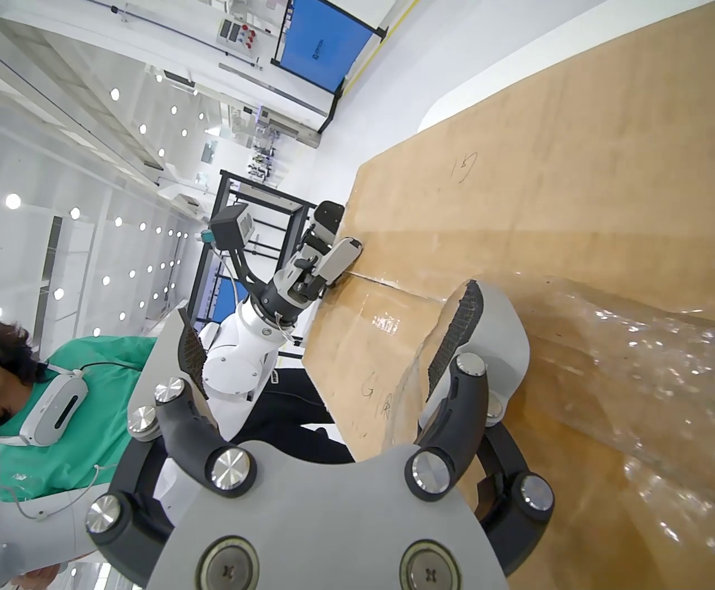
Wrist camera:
How far into the scene is the glossy tape at x=615, y=347, counting from the camera?
73 mm

From the camera, how far is the surface at x=325, y=362?
265 mm

How far does the surface at x=383, y=181 lie from the point of view of this shot?
243 mm

What's the depth of the surface at x=577, y=368 in this frame?
82 mm

The surface at x=589, y=229 — depth?
85 mm

Which one is closer up, the surface at x=585, y=250 or the surface at x=85, y=412?
the surface at x=585, y=250

